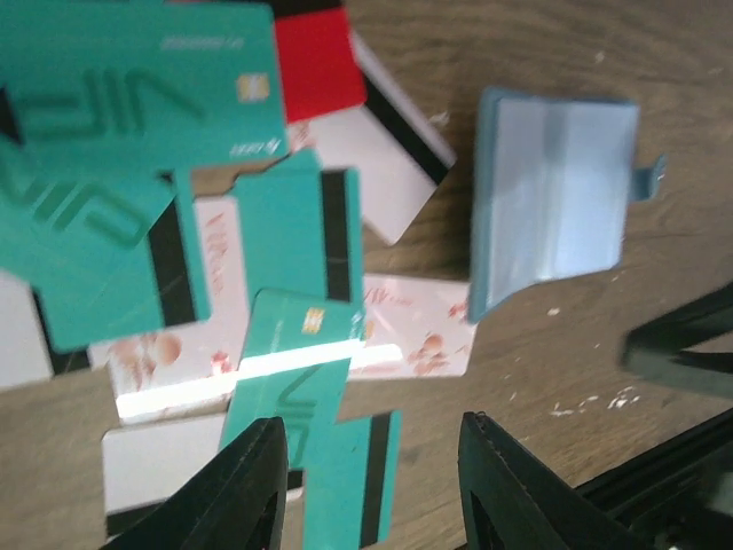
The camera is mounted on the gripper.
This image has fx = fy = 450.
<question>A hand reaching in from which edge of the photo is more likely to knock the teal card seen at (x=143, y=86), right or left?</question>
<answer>left</answer>
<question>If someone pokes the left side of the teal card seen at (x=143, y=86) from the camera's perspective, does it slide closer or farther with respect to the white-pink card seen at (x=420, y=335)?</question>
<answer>closer</answer>
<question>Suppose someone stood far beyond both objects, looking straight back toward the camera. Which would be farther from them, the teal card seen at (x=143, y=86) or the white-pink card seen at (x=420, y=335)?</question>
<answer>the teal card</answer>
